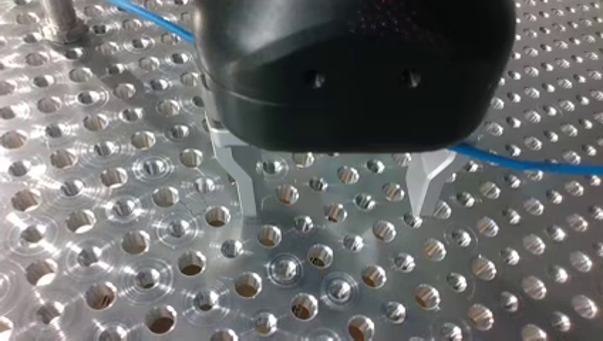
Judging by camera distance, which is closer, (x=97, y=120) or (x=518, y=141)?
(x=97, y=120)

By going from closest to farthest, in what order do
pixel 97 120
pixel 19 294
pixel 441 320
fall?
1. pixel 19 294
2. pixel 441 320
3. pixel 97 120

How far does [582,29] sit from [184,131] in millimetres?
271

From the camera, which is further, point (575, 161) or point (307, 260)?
point (575, 161)

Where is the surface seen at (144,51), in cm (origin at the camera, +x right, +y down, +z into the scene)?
(-7.4, -6.1, 19.9)

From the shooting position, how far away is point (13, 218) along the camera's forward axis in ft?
0.472

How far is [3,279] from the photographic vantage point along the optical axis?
0.132 m

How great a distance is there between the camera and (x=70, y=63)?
0.613 feet

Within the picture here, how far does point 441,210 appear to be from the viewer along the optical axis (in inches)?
7.08

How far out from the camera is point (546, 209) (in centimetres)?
18.9

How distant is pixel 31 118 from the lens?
16.7 centimetres

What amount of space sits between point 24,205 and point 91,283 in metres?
0.039

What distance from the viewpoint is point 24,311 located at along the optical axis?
5.05 inches

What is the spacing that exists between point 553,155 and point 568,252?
5.4 cm

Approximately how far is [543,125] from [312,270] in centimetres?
15.0

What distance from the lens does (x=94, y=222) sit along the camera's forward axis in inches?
5.84

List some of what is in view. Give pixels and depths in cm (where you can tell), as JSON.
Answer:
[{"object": "cable", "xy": [531, 162]}, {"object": "post", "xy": [61, 19], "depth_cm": 18.5}]

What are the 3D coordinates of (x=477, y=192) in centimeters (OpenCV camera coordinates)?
(7.4, 0.4, 18.7)
